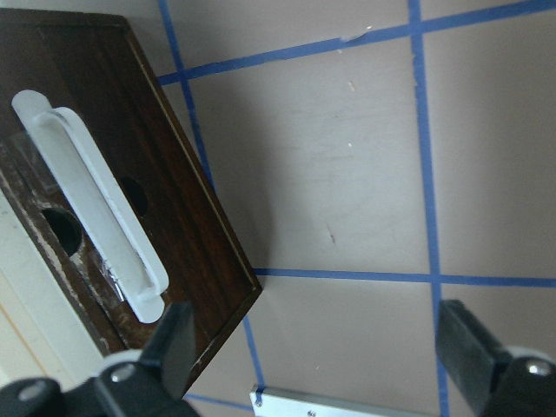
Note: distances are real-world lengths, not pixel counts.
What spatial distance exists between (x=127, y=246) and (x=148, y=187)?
0.080 meters

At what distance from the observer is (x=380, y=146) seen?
1.251ft

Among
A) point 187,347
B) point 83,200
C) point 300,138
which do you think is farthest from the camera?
point 300,138

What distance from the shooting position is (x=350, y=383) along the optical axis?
1.691 ft

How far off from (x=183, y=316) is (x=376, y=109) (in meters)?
0.294

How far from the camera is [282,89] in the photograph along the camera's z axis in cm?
39.4

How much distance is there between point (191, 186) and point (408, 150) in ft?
0.738

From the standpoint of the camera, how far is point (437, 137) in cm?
36.0

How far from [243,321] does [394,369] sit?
7.80 inches

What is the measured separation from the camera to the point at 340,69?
1.202 ft

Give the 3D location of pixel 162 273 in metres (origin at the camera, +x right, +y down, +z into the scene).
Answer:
(-0.099, 0.054, 0.329)

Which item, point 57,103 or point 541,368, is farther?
point 57,103

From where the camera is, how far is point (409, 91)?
1.160 feet

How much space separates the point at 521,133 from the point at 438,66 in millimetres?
88

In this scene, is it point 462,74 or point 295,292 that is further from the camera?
point 295,292

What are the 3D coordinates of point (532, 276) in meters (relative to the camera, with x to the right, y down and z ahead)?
(0.231, 0.065, 0.377)

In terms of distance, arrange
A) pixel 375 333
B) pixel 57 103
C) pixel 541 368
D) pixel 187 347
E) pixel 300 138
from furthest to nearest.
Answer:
pixel 375 333
pixel 300 138
pixel 57 103
pixel 187 347
pixel 541 368

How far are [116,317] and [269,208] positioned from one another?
0.646 feet

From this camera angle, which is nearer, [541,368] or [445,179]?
[541,368]

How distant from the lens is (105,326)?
1.008 ft

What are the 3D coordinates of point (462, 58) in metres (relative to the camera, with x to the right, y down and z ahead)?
(0.144, -0.120, 0.329)

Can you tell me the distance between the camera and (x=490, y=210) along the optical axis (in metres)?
0.368

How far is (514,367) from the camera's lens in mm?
97
